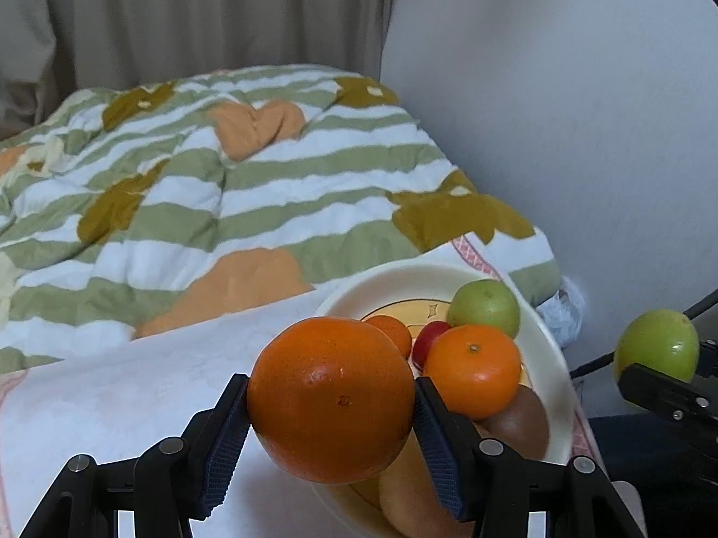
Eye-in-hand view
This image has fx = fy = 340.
the orange near (330,387) is the destination; in depth from the camera, the round green fruit near (487,301) goes closer
To bring the round green fruit near (487,301) to the horizontal middle of the image, push it to the left.
Moving the round green fruit near (487,301) over to the orange near (330,387) requires a horizontal shift in the frame to the left.
Along the image's vertical axis, the round green fruit near (487,301) is displaced from the orange near (330,387) in this direction: up.
